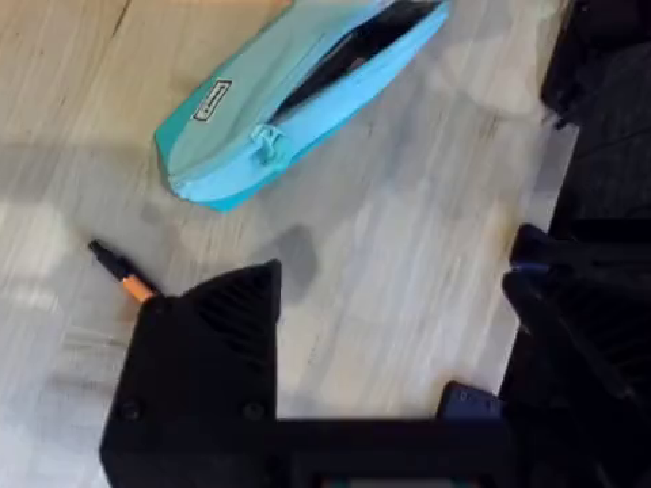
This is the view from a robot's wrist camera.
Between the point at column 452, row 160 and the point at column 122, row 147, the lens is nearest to the point at column 122, row 147.
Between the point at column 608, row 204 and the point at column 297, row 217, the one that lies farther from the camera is the point at column 608, row 204.
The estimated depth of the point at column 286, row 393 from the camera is 39.5 centimeters.
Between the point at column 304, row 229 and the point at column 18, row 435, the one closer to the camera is the point at column 18, row 435.
